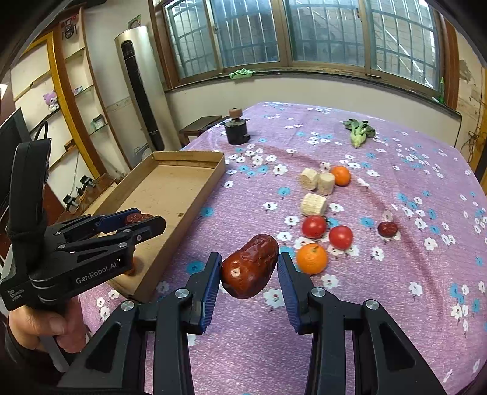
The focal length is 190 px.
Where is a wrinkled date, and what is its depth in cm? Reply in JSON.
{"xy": [249, 267], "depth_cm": 10.6}
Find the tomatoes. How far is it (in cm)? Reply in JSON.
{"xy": [341, 237], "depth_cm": 20.3}
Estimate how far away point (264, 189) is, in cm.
31.8
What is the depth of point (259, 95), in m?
1.31
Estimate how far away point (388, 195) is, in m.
0.26
